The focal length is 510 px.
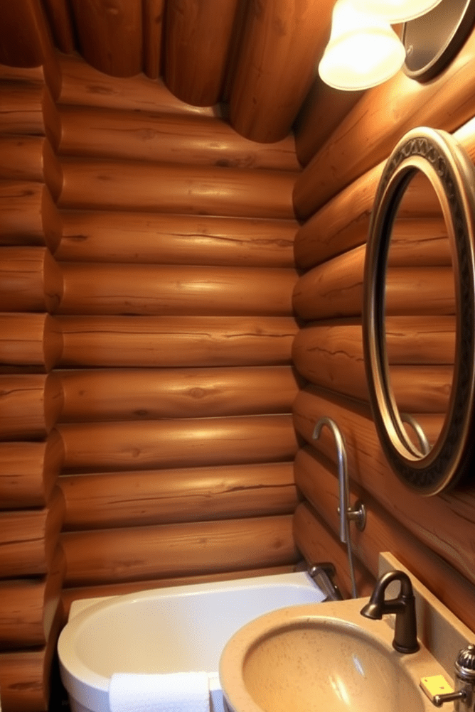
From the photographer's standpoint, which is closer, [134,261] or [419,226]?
[419,226]

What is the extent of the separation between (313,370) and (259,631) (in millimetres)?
1065

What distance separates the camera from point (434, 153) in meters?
1.11

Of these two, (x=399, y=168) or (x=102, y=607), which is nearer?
(x=399, y=168)

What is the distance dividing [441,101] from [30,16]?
1.31m

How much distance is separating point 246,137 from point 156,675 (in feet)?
7.06

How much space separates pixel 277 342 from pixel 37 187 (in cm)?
116

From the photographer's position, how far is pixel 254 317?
92.2 inches

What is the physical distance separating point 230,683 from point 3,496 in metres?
1.08

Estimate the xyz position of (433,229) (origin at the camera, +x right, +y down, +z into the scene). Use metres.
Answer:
(0.44, -0.28, 1.15)

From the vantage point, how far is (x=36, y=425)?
1.78 m

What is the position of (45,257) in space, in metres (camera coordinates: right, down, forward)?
(-0.70, -0.35, 1.84)

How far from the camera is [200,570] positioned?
86.1 inches

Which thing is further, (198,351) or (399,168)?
(198,351)

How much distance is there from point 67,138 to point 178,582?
77.2 inches

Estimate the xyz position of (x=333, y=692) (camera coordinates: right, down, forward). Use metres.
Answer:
(0.25, 0.88, 1.27)

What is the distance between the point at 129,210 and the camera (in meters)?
2.25

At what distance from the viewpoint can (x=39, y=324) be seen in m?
1.81

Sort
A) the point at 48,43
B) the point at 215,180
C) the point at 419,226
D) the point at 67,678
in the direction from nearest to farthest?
the point at 419,226 → the point at 67,678 → the point at 48,43 → the point at 215,180

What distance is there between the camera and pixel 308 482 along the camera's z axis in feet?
6.90

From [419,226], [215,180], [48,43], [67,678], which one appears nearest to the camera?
[419,226]

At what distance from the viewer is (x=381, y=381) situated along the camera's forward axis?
55.8 inches

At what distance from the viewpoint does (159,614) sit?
79.5 inches
